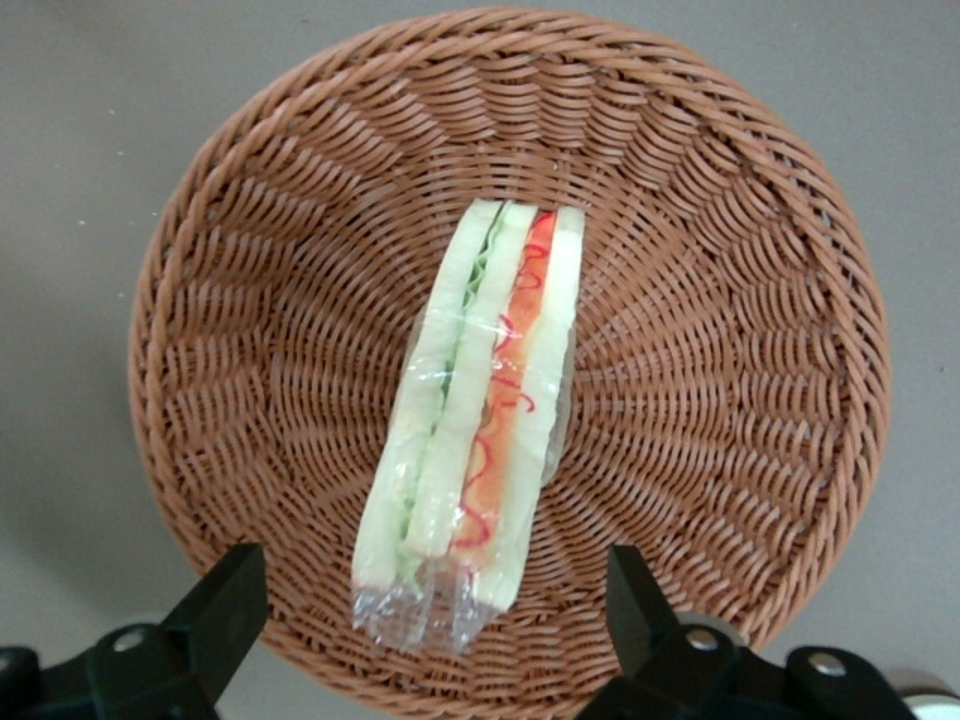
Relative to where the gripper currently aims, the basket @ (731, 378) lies 12 centimeters right and 3 centimeters up.
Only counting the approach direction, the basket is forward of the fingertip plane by 10 centimeters.
